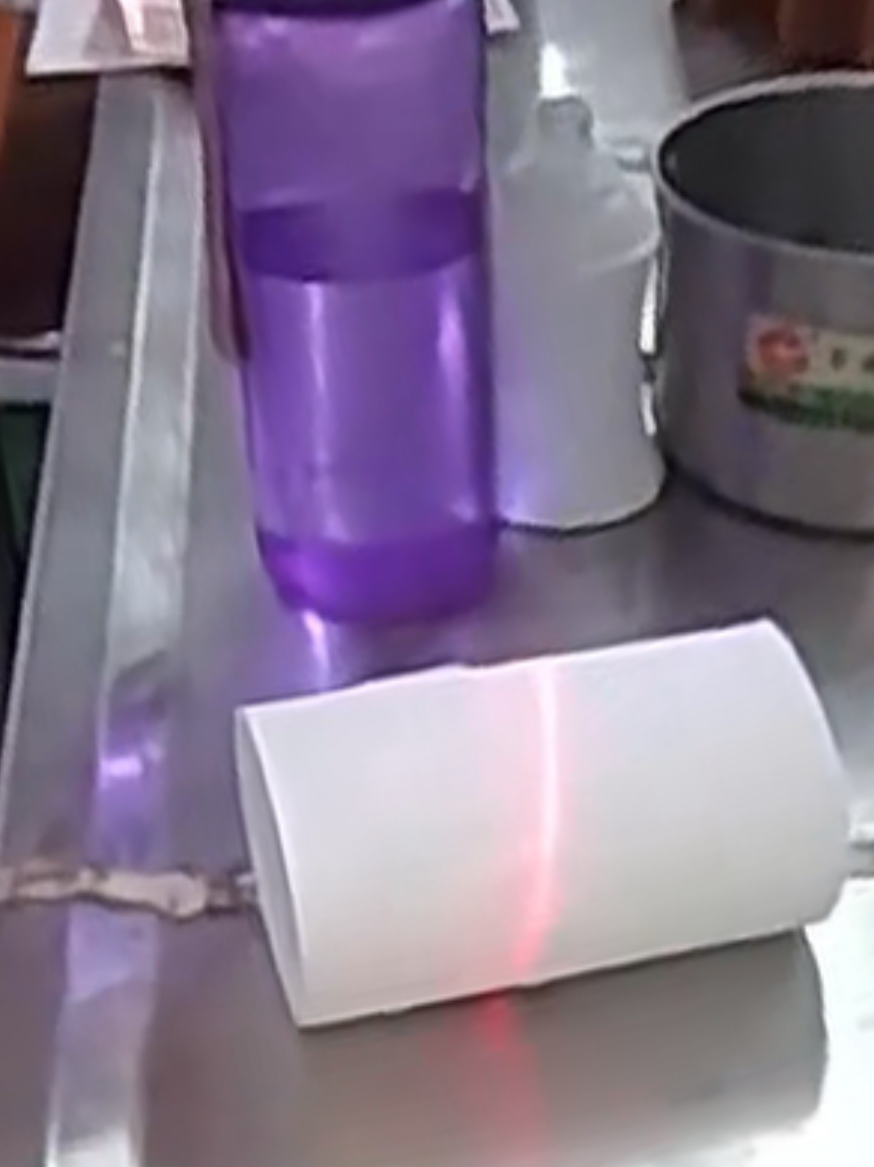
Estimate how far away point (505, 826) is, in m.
0.517
